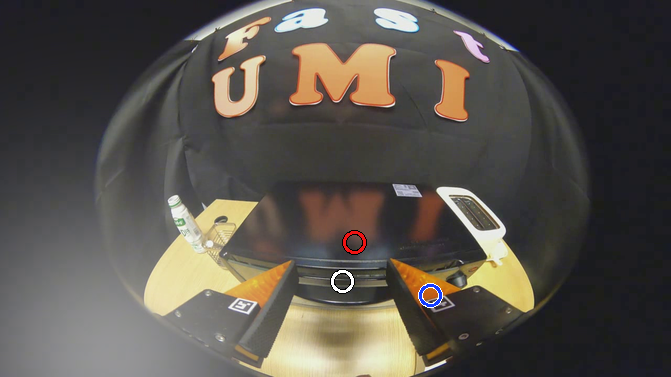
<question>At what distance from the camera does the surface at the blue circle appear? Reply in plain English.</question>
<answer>The camera is 7.9 cm from the surface at the blue circle.</answer>
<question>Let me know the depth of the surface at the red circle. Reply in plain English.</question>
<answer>Somewhere near 17.7 cm.</answer>
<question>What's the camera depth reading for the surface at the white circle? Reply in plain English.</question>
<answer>The surface at the white circle sits about 15.0 cm away.</answer>
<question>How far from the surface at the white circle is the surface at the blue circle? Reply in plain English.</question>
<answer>The distance is about 9.3 cm.</answer>
